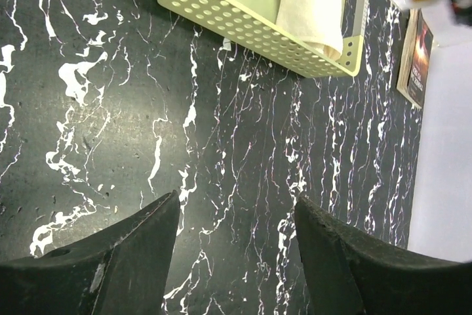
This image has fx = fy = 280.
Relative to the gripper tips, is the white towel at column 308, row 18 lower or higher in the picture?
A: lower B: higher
B
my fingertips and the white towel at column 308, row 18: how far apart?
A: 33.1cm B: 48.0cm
A
